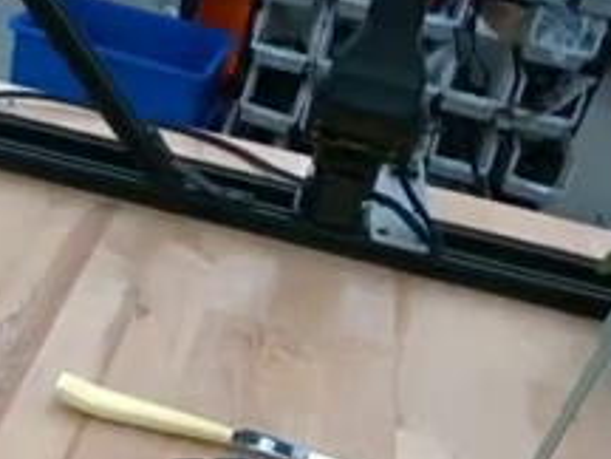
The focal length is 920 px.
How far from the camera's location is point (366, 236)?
2.580 ft

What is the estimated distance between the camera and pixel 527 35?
2336 mm

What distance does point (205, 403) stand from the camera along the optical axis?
0.57 metres

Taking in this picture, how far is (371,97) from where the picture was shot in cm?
72.7

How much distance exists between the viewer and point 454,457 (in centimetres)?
59.4

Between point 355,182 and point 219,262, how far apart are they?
13.1cm

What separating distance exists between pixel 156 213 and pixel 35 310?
187 mm

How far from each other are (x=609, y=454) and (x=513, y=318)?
154mm

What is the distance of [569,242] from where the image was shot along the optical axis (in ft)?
2.92

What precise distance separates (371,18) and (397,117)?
7.5cm

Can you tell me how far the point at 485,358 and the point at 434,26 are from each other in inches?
68.29

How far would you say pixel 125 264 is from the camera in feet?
2.26

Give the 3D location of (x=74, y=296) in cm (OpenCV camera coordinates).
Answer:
(-16.4, 4.6, 63.4)

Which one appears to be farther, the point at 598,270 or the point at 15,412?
the point at 598,270

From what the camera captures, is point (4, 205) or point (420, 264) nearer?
point (4, 205)

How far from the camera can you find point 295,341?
0.66 meters

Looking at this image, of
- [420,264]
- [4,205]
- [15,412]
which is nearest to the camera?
[15,412]

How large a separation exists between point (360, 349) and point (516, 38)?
1.83 meters

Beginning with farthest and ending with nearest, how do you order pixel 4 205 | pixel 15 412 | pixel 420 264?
pixel 420 264, pixel 4 205, pixel 15 412

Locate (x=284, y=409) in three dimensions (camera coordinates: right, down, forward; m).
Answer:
(-0.015, 0.115, 0.589)

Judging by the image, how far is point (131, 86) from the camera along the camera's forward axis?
2.39 metres

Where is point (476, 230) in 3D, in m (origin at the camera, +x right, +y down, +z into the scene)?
(0.143, 0.004, 0.854)
